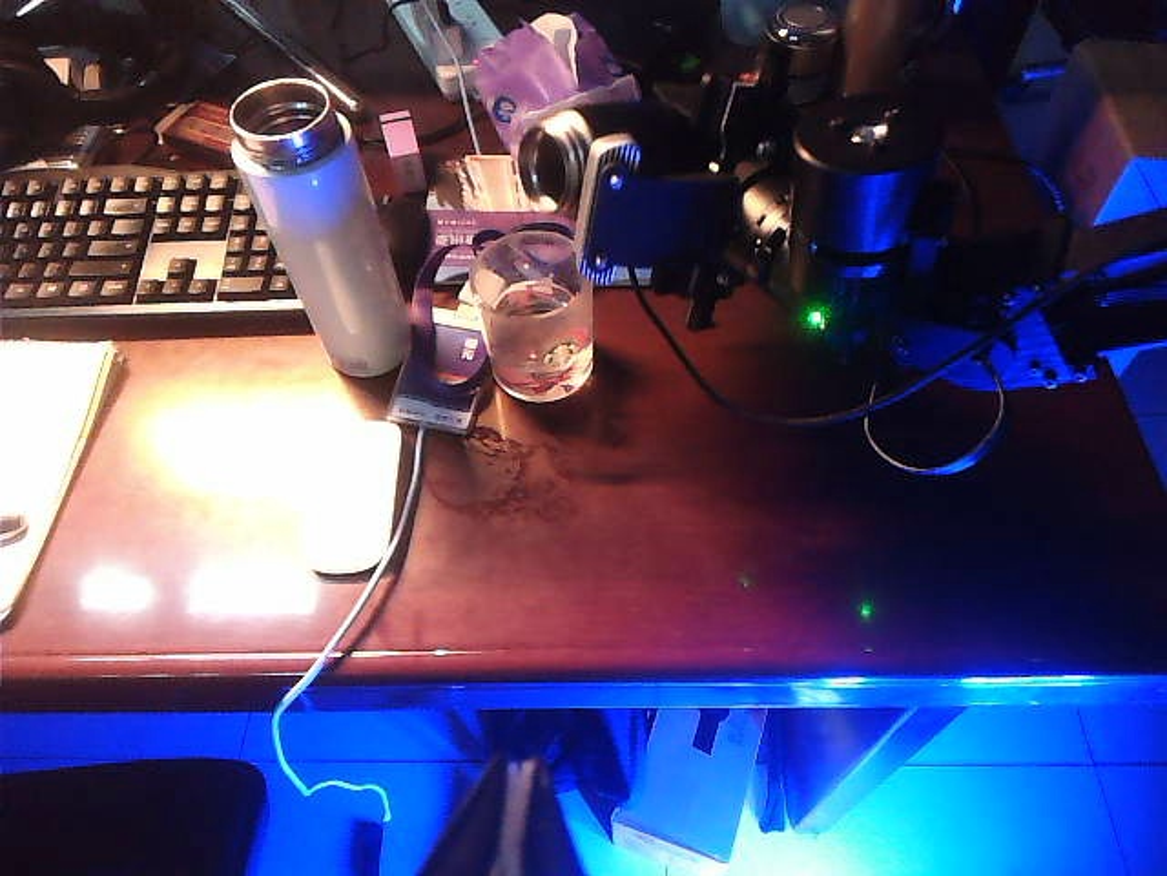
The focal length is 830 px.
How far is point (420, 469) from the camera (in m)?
0.552
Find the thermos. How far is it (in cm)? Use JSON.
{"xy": [332, 238], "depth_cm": 49.1}
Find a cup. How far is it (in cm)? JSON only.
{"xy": [537, 322], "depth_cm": 51.1}
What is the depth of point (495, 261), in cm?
53.2
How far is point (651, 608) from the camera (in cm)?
49.5
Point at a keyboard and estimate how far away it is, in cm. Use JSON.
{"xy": [128, 247], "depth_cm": 63.8}
